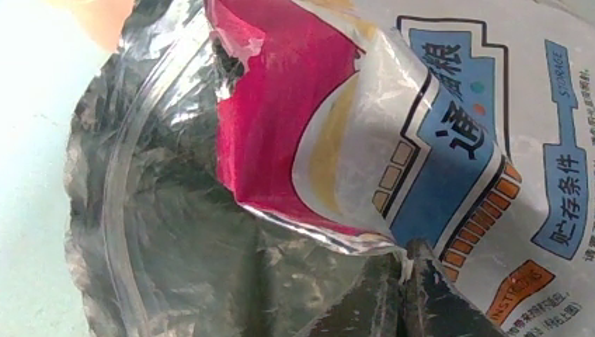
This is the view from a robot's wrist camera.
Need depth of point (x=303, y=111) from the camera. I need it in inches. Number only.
5.3
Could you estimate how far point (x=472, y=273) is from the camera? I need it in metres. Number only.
0.150
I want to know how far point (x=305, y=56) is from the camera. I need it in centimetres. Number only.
13.2
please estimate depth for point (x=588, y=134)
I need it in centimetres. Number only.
15.6
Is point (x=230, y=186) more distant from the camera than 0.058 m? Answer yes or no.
Yes
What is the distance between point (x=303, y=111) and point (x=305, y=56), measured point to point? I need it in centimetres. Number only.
1.2
